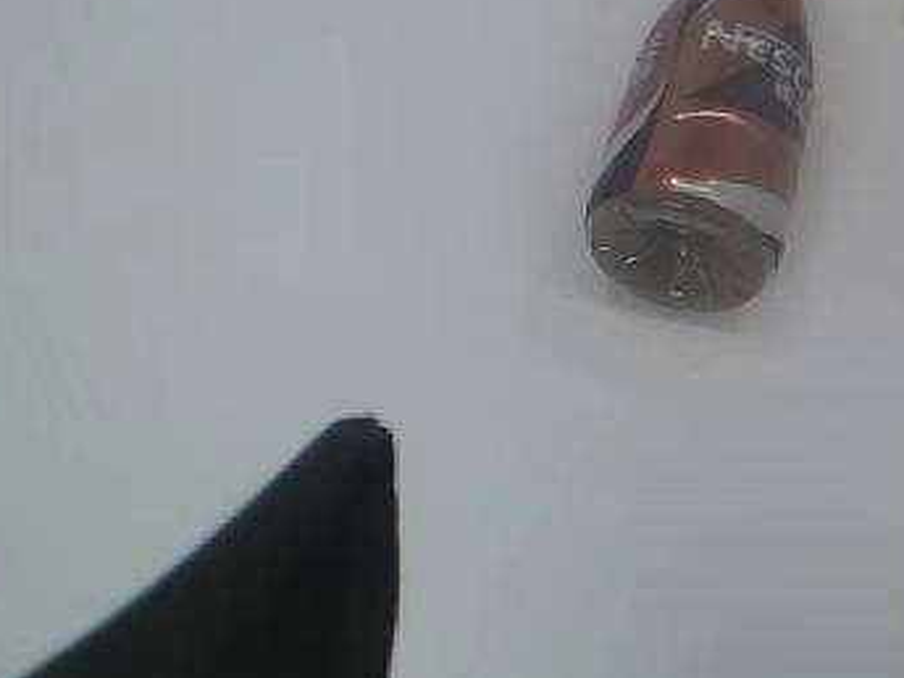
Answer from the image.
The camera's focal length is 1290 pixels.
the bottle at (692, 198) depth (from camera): 35.2 cm
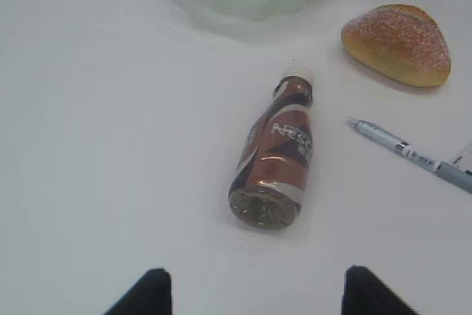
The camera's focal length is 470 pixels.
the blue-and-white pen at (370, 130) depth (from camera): 44.8 cm
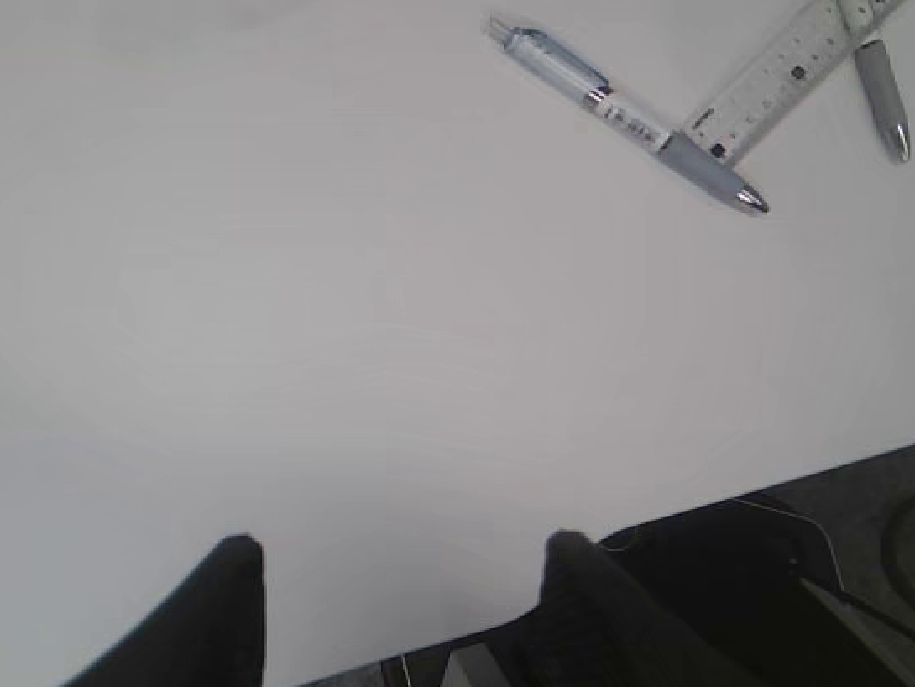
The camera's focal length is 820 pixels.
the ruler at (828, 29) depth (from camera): 37.6 cm
